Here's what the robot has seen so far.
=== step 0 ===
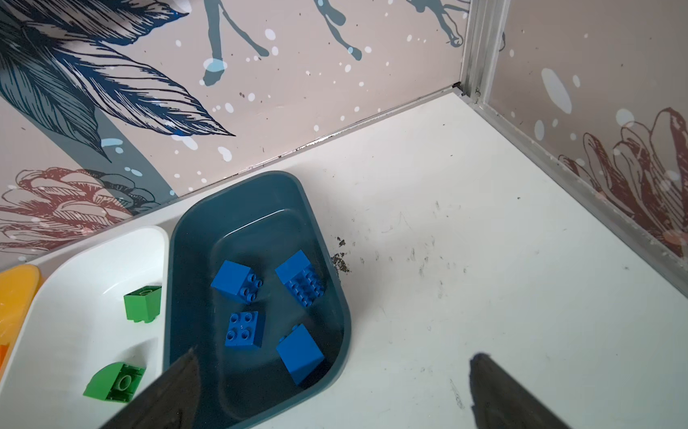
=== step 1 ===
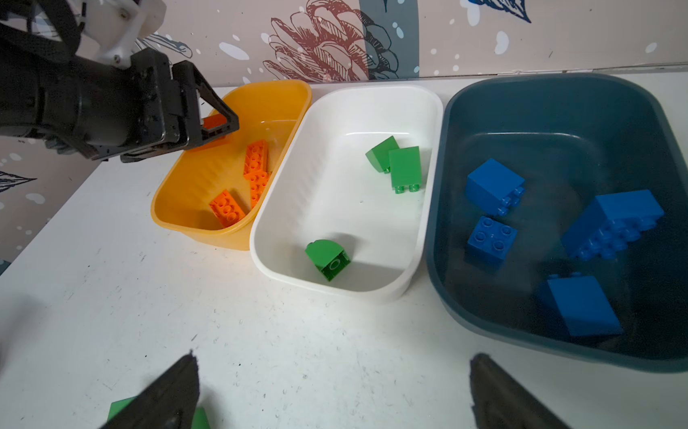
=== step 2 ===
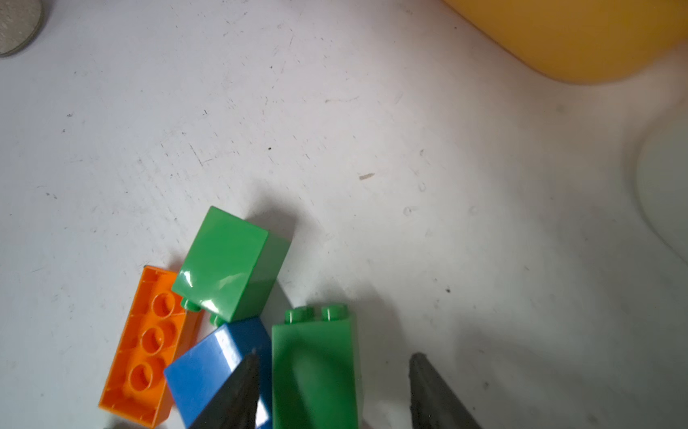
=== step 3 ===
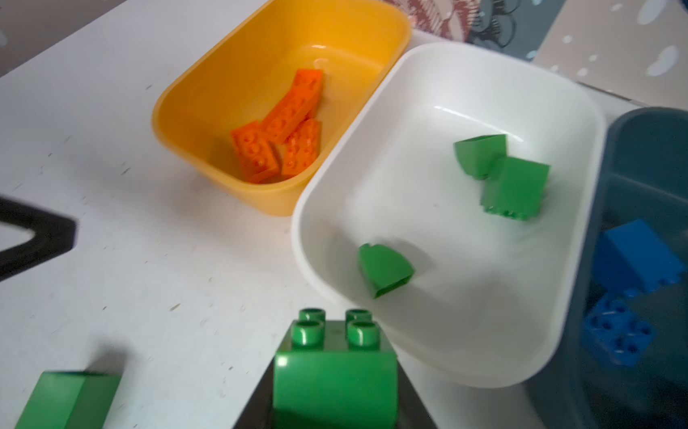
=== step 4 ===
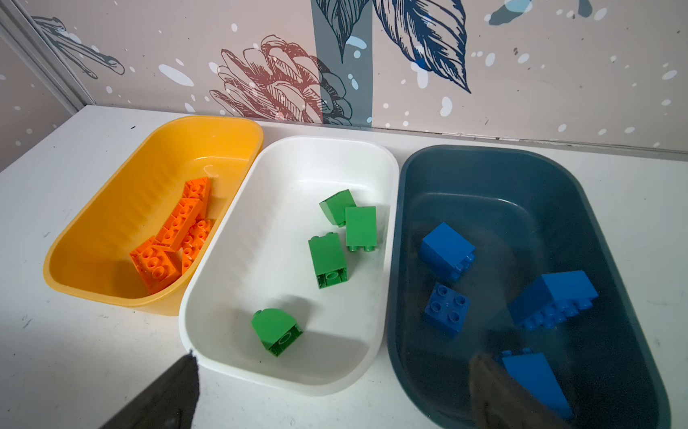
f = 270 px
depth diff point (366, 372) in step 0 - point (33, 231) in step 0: -0.18m
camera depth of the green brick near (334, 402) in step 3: 0.07m
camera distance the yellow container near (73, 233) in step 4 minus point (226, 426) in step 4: 0.05m
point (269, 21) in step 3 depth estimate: 0.30m
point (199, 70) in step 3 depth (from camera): 0.25m
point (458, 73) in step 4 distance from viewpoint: 0.38m
